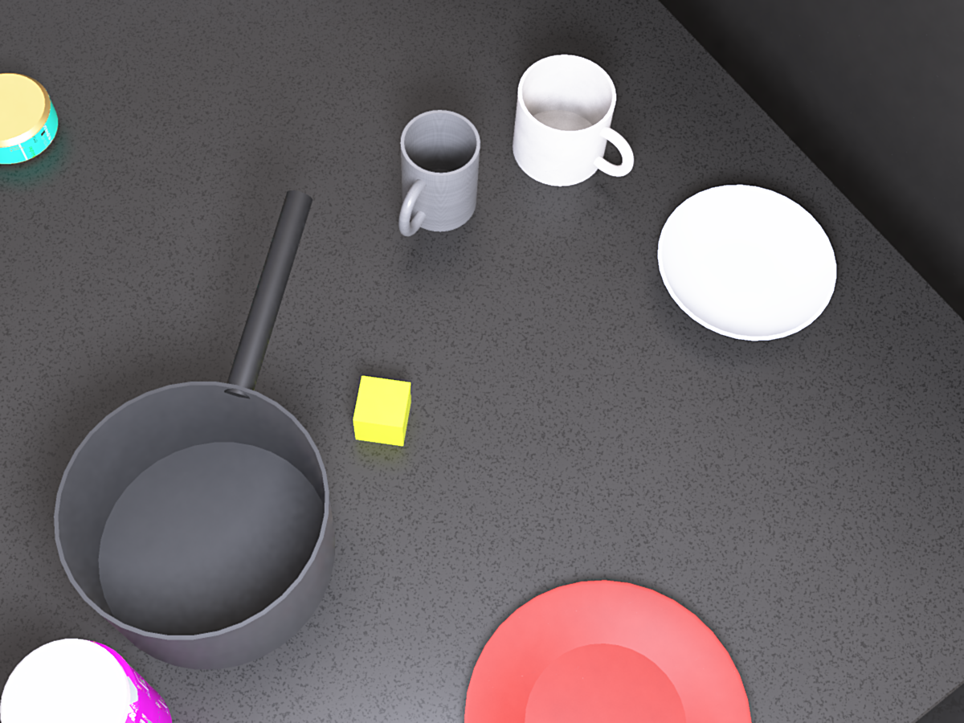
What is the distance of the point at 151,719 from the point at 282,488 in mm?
229

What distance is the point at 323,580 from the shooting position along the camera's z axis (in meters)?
0.977

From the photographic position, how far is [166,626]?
0.988 m

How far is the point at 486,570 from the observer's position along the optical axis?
1022mm

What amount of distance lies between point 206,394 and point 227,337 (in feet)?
0.456

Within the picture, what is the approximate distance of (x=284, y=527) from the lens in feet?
3.368

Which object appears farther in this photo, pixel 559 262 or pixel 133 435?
pixel 559 262

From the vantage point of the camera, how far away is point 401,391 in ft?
3.422

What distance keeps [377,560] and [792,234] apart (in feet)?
1.597

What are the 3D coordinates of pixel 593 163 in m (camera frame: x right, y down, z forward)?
(0.105, -0.187, 1.174)

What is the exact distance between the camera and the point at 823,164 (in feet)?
4.765

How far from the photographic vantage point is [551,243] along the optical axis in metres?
1.159

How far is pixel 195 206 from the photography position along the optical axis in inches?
45.70

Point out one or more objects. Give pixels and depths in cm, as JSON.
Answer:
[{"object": "cube", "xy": [382, 410], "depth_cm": 103.5}, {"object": "bowl", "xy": [746, 263], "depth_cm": 115.4}]

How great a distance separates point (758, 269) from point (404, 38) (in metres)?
0.425

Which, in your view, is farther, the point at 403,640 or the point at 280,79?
the point at 280,79

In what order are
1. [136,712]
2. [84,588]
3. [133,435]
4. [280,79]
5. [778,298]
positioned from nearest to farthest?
[136,712], [84,588], [133,435], [778,298], [280,79]

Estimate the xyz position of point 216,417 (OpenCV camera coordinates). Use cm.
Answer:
(-21.6, 4.5, 101.1)
